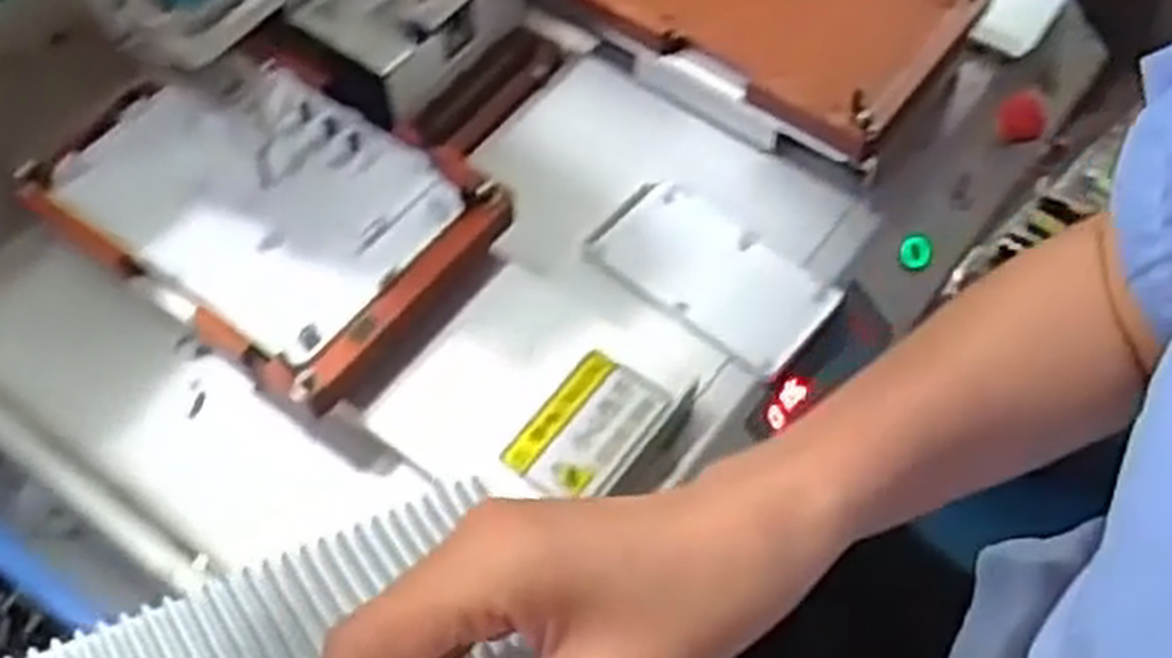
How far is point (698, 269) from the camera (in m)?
0.684
